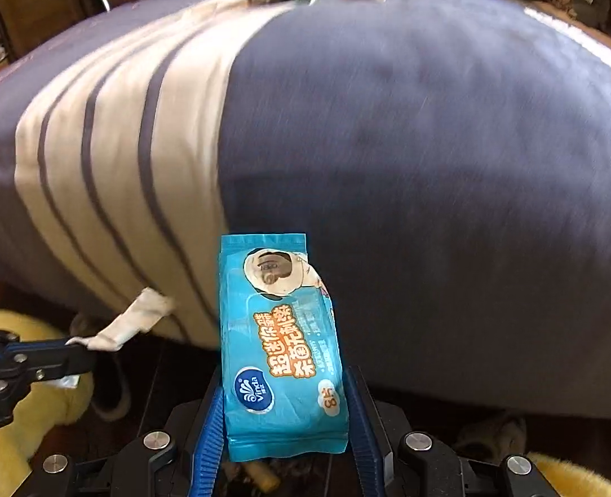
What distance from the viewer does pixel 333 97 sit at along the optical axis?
150mm

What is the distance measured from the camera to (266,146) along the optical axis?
0.16m

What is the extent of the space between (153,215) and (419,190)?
0.15 meters

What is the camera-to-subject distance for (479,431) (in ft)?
1.35

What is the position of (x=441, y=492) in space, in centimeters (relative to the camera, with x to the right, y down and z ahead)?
(2.8, 4.6, 5.2)

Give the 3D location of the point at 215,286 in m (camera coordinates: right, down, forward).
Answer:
(-0.061, 0.026, 0.231)

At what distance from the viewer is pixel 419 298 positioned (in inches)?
7.04

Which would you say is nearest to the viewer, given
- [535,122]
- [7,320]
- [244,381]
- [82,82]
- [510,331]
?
[244,381]

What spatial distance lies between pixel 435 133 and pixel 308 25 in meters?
0.11

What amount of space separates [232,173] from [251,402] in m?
0.11

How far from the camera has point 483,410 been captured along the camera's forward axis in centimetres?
44.9

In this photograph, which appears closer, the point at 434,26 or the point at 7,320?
the point at 434,26

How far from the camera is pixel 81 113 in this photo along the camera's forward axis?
18.1cm

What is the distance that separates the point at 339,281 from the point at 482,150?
10.1 cm

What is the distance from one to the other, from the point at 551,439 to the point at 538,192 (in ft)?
1.56

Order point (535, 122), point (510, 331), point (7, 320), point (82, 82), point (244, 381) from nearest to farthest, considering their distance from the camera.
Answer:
point (244, 381) < point (535, 122) < point (510, 331) < point (82, 82) < point (7, 320)

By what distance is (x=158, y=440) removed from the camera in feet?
0.22

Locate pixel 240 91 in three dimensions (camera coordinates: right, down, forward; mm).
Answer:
(-31, -79, 159)

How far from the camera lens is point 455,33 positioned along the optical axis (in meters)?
0.18

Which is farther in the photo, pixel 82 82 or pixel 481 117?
pixel 82 82

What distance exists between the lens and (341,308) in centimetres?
20.5

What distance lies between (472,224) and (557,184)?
0.05 meters

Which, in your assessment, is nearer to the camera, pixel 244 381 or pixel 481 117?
pixel 244 381
